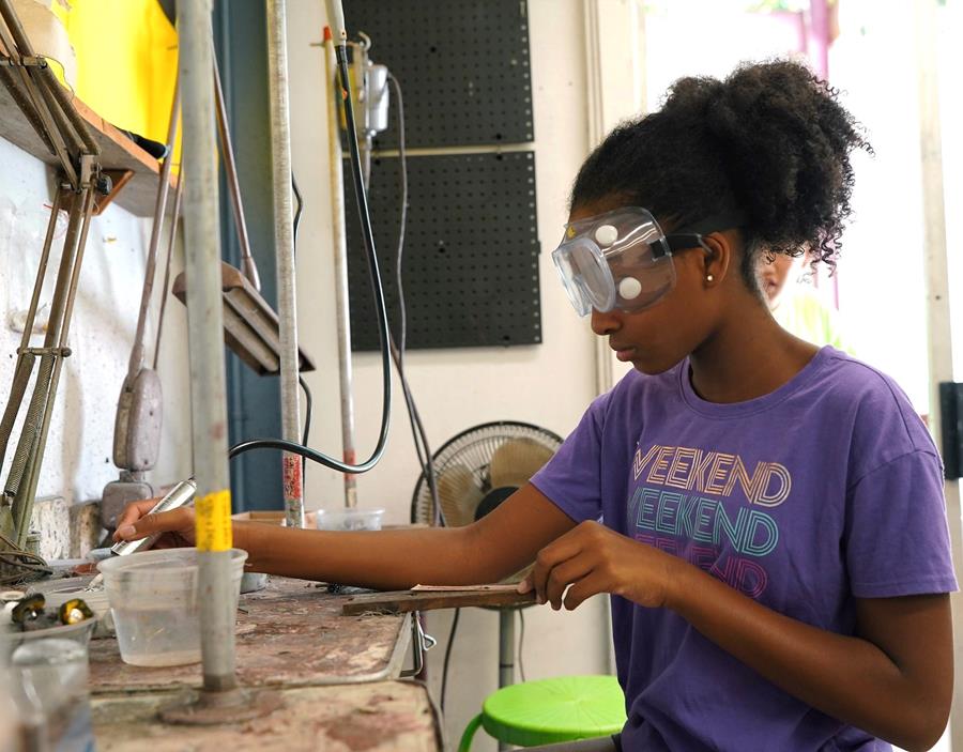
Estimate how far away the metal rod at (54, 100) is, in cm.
123.1
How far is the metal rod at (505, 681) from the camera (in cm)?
231.2
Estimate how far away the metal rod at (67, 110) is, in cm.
123.4
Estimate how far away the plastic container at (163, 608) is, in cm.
82.3
